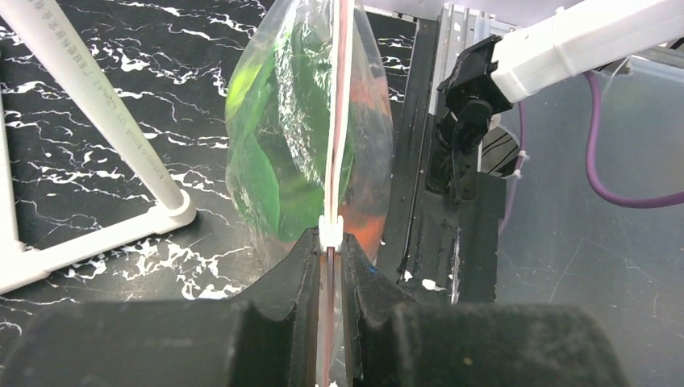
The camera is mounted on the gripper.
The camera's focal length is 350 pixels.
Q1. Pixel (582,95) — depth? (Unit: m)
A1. Roughly 0.59 m

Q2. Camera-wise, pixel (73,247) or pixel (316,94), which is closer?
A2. Pixel (316,94)

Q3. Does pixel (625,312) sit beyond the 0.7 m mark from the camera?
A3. No

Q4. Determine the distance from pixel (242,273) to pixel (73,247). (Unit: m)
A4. Roughly 0.19 m

